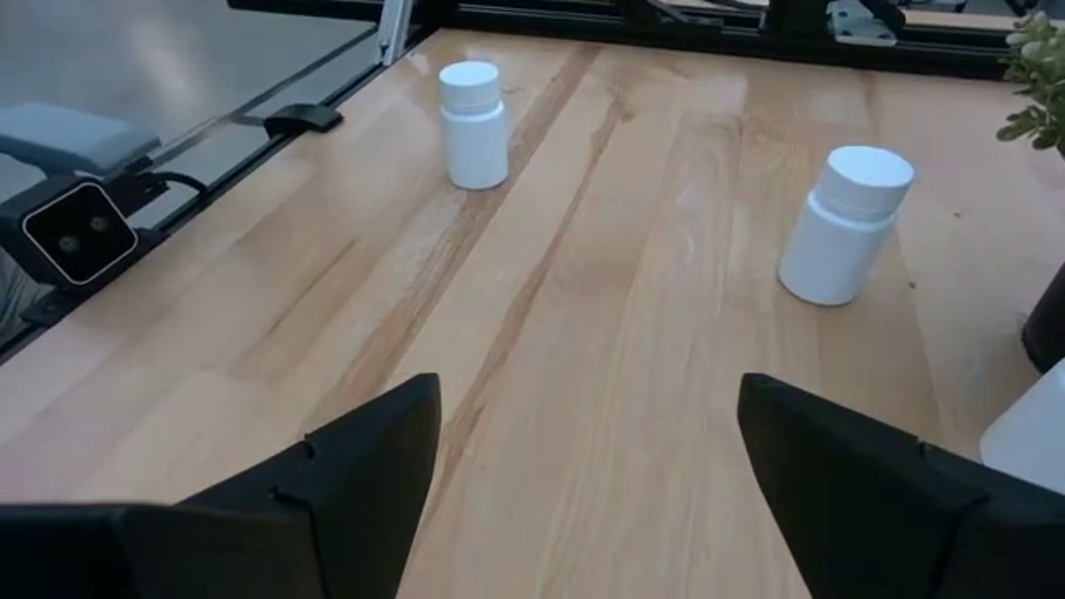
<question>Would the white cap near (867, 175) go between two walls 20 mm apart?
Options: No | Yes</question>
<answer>No</answer>
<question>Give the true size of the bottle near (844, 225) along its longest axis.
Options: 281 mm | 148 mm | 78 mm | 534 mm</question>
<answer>78 mm</answer>
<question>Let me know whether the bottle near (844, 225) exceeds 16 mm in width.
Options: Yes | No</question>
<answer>Yes</answer>
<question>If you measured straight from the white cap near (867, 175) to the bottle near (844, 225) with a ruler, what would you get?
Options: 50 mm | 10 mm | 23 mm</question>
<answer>23 mm</answer>
